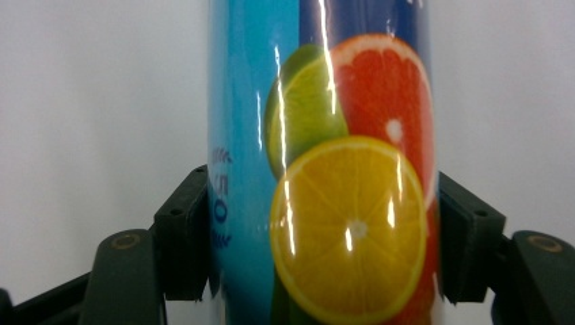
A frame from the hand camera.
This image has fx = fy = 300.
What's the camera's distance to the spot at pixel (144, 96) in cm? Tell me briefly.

Somewhere near 13 cm.

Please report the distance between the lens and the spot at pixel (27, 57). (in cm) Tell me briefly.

Its depth is about 12 cm.

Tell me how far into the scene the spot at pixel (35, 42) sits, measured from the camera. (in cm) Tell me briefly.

The depth is 12 cm.

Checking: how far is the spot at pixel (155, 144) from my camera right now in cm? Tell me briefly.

The spot at pixel (155, 144) sits about 13 cm away.

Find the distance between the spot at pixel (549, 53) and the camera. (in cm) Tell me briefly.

12 cm from the camera.

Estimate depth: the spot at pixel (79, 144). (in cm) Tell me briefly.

It's roughly 13 cm from the lens.

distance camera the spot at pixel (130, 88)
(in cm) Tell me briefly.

13 cm or so.

